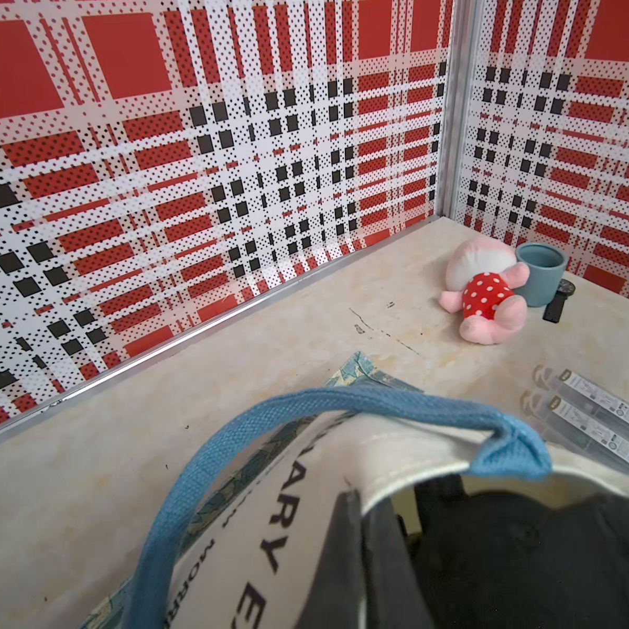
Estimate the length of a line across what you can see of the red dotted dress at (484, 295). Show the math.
Real size ~ 7.2 cm
Edge pixels: (467, 316), (501, 276)
Size in the image = sqrt((501 - 467)**2 + (316 - 276)**2) = 52 px
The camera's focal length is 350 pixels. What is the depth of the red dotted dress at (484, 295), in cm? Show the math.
Depth = focal length * real size / size in the image = 350 * 7.2 / 52 = 48.5 cm
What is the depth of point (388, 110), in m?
0.65
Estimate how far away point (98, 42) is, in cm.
37.2
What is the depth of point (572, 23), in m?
0.54
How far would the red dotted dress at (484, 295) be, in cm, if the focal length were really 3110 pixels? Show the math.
Depth = focal length * real size / size in the image = 3110 * 7.2 / 52 = 430.6 cm
